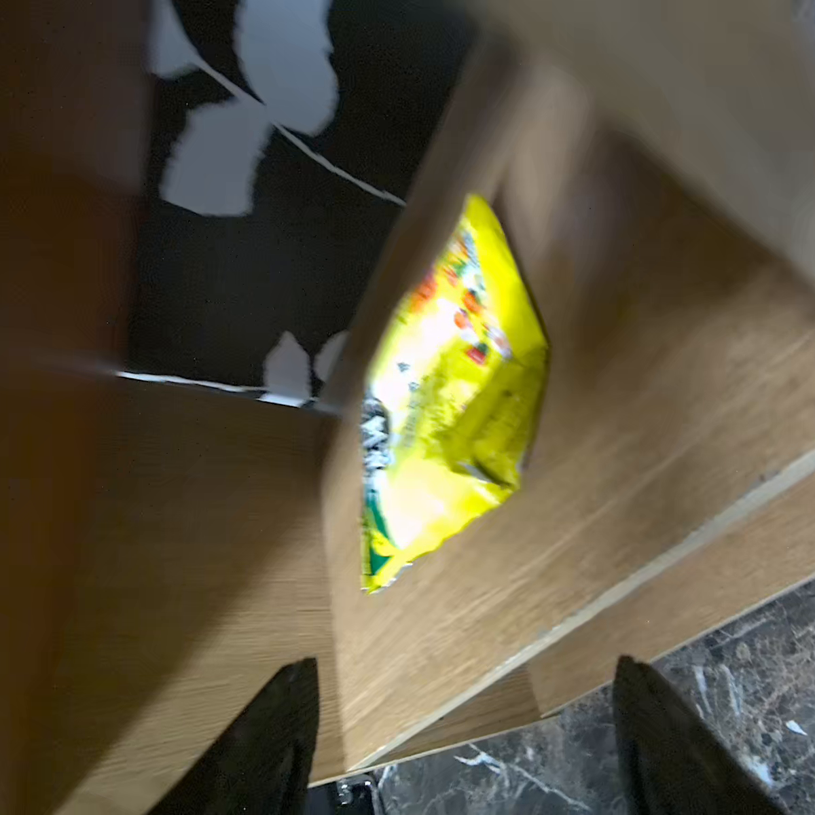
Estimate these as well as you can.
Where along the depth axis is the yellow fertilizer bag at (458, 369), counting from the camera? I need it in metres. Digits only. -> 0.177
